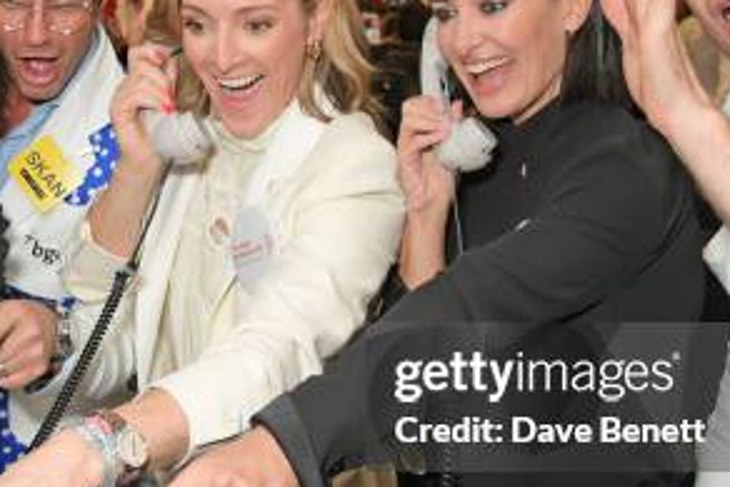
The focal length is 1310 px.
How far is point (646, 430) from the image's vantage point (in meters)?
1.68

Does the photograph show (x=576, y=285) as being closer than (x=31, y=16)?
Yes

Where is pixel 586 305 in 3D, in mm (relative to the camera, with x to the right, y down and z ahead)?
(260, 74, 1586)

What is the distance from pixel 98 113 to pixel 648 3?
1.11 m

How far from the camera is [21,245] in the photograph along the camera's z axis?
2046 millimetres

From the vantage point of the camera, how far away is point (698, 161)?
3.81 feet

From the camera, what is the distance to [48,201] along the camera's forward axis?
80.5 inches

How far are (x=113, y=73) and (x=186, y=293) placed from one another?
0.58m

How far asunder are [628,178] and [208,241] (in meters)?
0.55

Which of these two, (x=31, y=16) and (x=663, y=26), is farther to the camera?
(x=31, y=16)

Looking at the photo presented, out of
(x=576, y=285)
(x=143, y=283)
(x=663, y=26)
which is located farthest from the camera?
(x=143, y=283)

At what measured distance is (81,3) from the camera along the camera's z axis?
2.12m

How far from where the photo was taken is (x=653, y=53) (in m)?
1.20

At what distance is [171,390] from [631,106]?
0.80m

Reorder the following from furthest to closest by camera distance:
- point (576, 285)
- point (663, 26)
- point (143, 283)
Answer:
point (143, 283)
point (576, 285)
point (663, 26)

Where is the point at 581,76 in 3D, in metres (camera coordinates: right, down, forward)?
(0.28, -0.22, 1.74)

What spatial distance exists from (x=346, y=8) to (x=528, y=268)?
48 cm

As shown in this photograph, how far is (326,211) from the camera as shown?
5.25 ft

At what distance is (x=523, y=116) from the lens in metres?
1.79

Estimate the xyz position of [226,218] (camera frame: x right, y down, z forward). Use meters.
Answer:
(-0.18, -0.03, 1.73)

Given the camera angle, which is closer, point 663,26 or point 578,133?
point 663,26

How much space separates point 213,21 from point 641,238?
601 millimetres

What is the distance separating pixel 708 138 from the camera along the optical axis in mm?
1158
